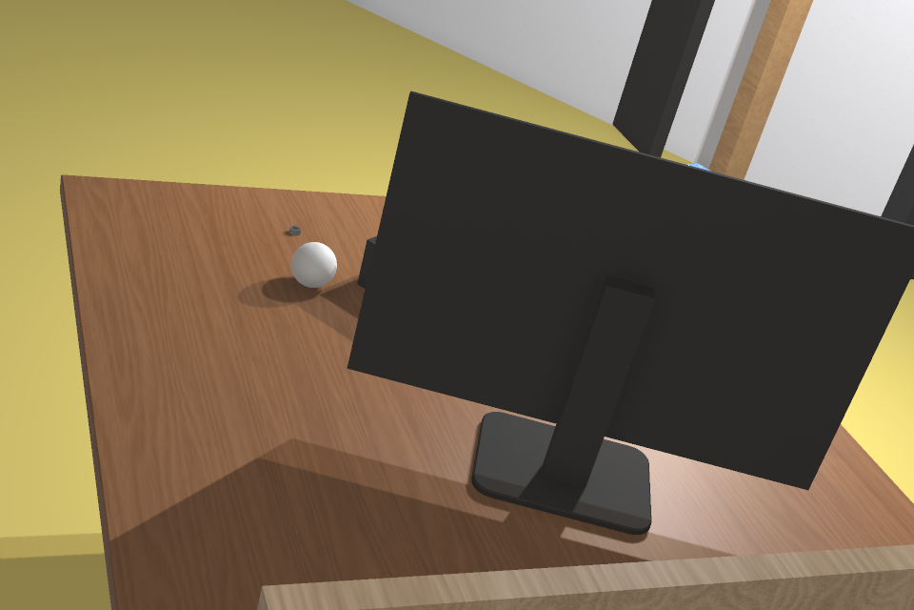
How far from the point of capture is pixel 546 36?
15.071 ft

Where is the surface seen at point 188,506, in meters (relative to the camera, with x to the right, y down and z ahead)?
(-0.284, 0.214, 1.285)

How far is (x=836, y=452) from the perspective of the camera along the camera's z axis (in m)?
1.685

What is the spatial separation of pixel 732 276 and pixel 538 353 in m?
0.238

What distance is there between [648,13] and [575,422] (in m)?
3.182

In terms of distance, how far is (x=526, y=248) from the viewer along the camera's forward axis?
134.7cm

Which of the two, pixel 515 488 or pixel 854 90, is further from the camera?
pixel 854 90

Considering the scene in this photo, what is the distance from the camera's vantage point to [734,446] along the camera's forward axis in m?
1.440

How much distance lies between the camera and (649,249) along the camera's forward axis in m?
1.331

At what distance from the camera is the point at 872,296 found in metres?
1.328

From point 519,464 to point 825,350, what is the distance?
0.383 metres

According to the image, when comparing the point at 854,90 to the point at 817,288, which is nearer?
the point at 817,288

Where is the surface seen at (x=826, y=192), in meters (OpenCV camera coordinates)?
(1.265, -0.386, 4.141)

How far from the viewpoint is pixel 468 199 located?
52.26 inches

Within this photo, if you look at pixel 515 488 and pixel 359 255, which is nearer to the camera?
pixel 515 488

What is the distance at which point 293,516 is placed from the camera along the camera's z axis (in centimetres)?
131.1

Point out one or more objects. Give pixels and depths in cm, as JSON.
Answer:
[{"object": "monitor", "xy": [618, 309], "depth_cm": 134.1}]

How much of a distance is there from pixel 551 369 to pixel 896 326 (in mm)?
2494
